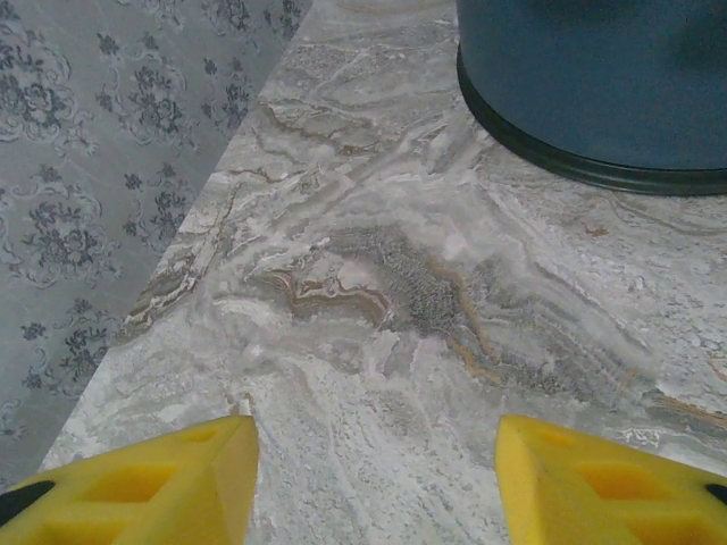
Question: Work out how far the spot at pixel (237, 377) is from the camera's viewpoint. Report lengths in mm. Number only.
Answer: 227

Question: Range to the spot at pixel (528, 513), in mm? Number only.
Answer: 72

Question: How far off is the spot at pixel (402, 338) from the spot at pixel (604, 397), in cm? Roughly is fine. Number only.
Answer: 9

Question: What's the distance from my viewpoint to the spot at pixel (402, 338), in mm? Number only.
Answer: 210

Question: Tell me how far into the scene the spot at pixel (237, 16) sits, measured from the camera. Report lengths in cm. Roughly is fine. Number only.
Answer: 36

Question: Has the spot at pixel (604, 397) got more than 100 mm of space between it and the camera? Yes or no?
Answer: yes

